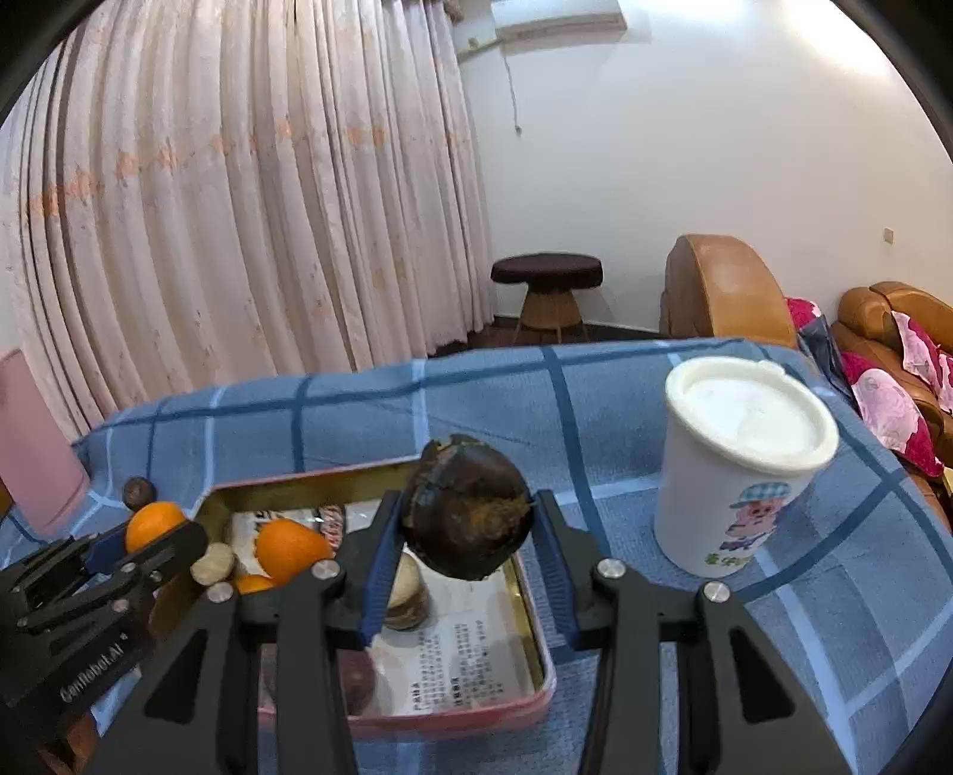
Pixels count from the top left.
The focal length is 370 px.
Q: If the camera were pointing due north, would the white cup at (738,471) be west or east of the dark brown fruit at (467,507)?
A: east
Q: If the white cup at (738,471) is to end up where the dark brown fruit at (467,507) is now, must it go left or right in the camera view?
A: left
